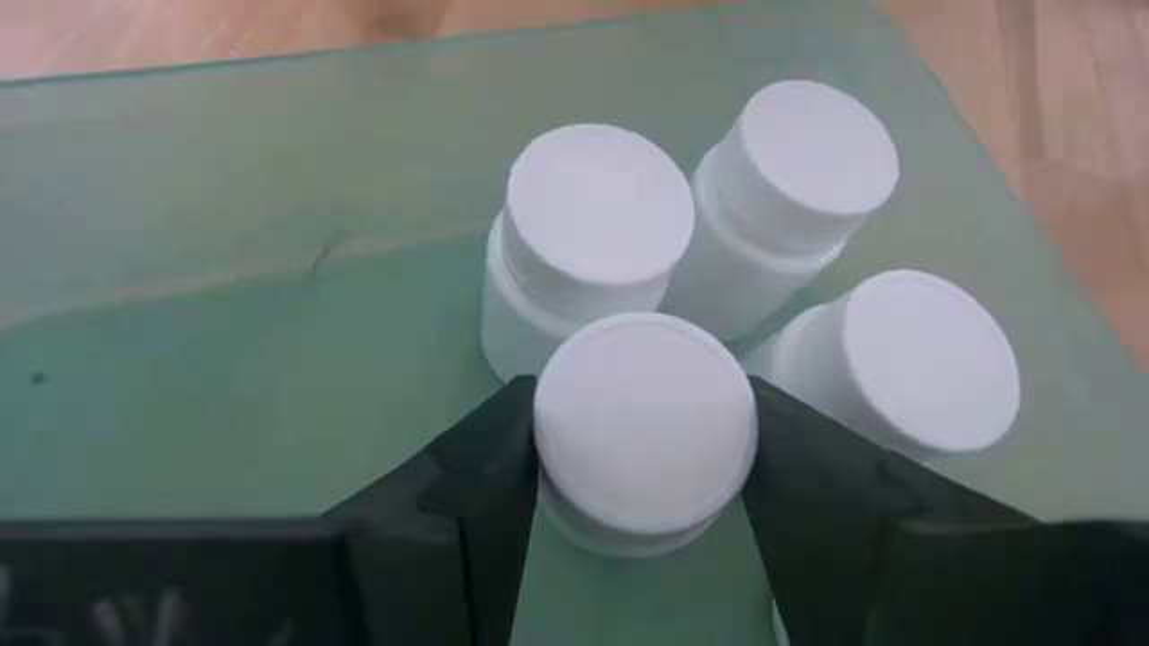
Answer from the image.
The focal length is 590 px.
Q: In terms of width, is the round white cap seen at x=643, y=397 larger than 1 centimeter? (Y/N)
A: Y
Q: To get to the round white cap seen at x=643, y=397, does the bottle seen at x=796, y=178 need to travel up or down in the frame?
A: Down
Q: left or right: which way should the bottle seen at x=796, y=178 move to be centred horizontally in the shot?
A: Left
